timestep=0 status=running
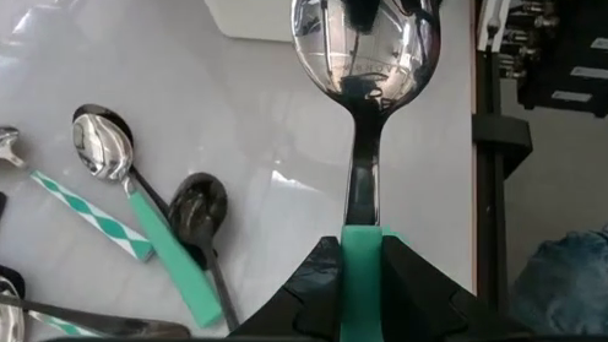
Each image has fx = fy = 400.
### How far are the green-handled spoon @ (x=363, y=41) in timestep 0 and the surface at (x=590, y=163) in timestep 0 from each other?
119.5 centimeters

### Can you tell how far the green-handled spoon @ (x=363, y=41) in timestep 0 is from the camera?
9.7 centimeters

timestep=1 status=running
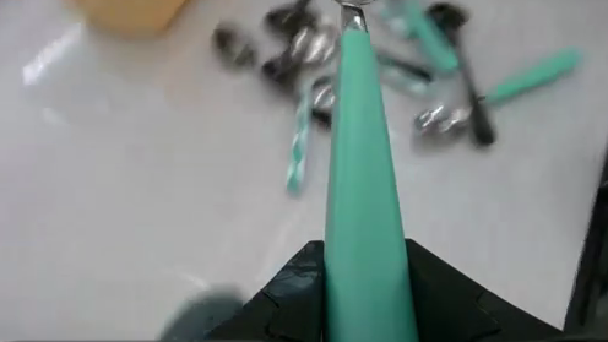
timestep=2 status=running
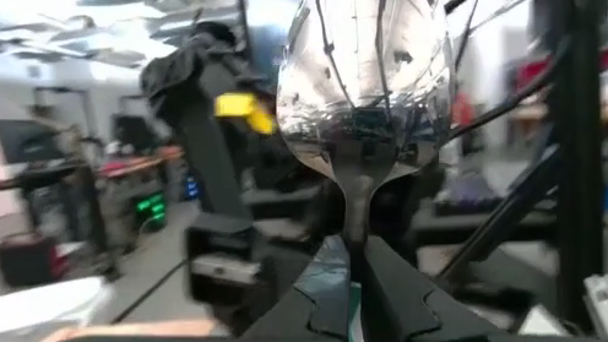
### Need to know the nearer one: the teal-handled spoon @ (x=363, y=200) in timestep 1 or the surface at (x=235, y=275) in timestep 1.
The teal-handled spoon @ (x=363, y=200) in timestep 1

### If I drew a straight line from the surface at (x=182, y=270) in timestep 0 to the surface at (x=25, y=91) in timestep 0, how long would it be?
24.5 centimeters

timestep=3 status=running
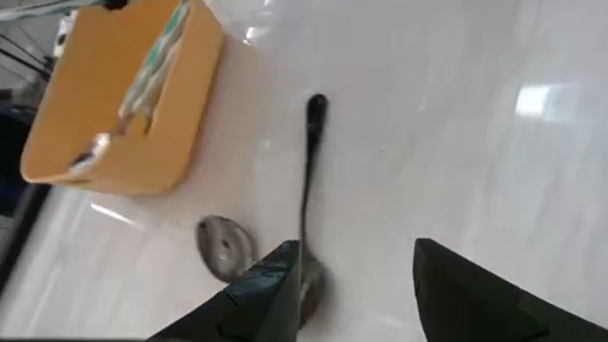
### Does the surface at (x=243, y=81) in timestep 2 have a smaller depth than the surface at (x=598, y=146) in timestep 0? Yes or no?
Yes

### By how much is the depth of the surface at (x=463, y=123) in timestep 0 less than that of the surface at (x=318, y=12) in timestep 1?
14.4 centimeters

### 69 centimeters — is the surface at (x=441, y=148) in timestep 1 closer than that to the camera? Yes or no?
Yes

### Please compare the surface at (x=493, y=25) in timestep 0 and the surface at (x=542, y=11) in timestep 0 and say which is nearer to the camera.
The surface at (x=493, y=25) in timestep 0

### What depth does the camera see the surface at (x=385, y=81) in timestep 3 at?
27.3 centimeters

